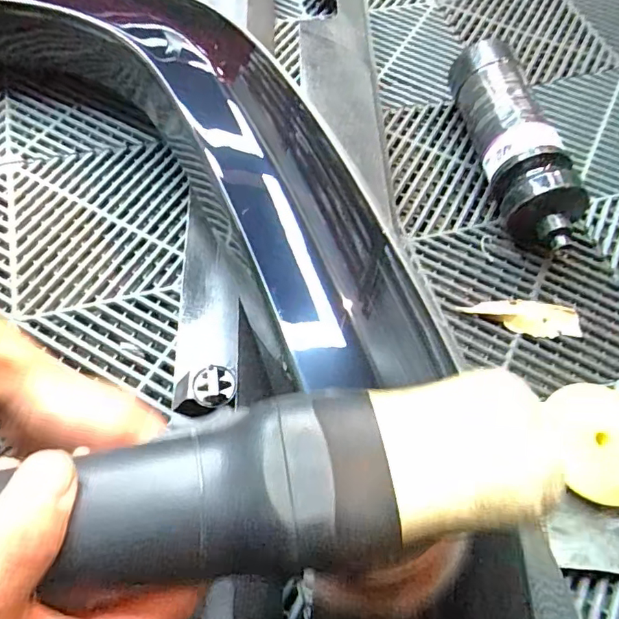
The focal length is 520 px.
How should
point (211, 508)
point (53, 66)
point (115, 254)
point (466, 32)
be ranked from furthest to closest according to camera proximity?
point (466, 32), point (53, 66), point (115, 254), point (211, 508)

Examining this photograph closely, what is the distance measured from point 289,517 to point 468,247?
44.2 cm

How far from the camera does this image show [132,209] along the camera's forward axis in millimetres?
552

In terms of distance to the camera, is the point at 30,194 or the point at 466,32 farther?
the point at 466,32

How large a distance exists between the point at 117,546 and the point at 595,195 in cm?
61.2

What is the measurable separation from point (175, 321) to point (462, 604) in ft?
1.082

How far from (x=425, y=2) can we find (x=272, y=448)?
790mm

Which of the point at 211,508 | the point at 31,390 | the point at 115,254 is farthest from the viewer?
the point at 115,254

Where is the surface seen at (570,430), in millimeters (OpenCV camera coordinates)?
(222, 103, 442)

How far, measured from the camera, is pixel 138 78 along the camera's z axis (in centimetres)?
50.5

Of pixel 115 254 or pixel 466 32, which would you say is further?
pixel 466 32

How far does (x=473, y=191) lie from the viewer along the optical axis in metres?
0.599

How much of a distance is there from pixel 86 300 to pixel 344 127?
324 mm

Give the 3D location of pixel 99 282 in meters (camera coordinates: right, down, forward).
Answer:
(-0.208, -0.027, 0.514)

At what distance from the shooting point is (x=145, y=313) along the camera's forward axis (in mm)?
497

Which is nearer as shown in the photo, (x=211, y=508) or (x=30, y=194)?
(x=211, y=508)

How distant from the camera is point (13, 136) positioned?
58.9cm

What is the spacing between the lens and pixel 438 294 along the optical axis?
1.738 feet

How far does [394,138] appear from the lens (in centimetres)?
63.4

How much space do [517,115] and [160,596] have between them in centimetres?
55.1

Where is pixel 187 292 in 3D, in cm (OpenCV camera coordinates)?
(-12.1, -1.7, 51.3)

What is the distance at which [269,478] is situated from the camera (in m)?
0.187

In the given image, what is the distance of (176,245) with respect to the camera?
1.758 ft
